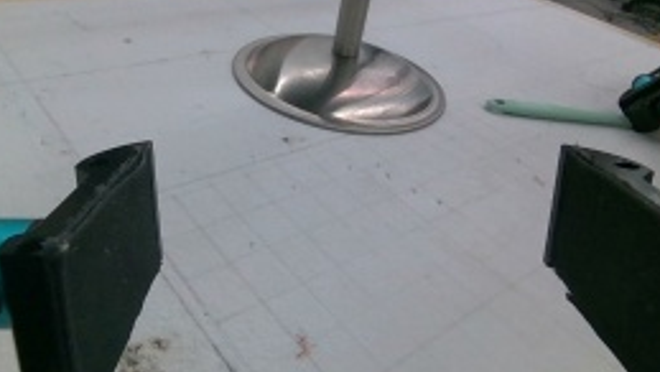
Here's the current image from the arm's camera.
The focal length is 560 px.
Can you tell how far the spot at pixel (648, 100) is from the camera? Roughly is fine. 39 cm.
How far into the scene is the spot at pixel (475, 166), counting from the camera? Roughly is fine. 33 cm.
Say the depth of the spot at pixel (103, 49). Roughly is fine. 36 cm.
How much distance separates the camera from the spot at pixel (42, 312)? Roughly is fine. 6 cm.
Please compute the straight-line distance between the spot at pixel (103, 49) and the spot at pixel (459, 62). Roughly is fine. 28 cm.
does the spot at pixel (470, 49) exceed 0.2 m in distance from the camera Yep.
